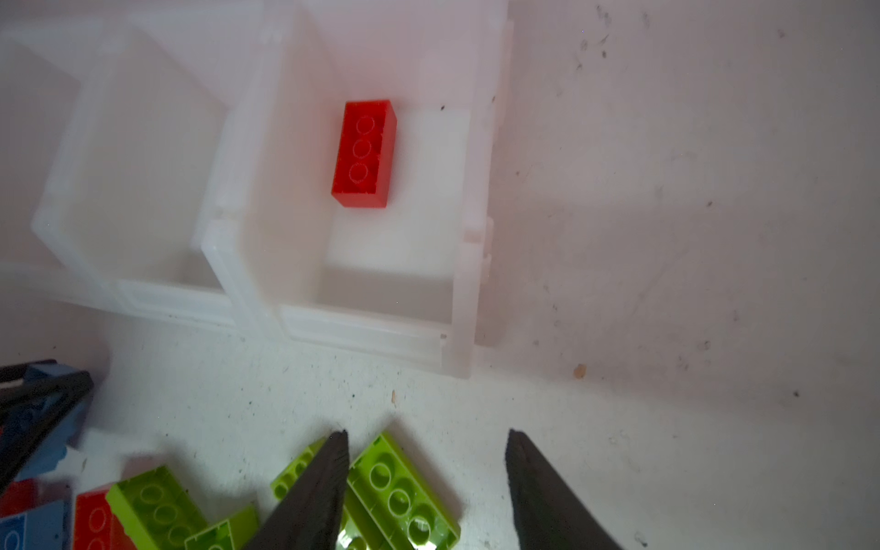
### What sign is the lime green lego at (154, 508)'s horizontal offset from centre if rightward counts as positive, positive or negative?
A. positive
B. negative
B

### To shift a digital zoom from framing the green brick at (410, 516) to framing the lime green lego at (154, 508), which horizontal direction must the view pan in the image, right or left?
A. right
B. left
B

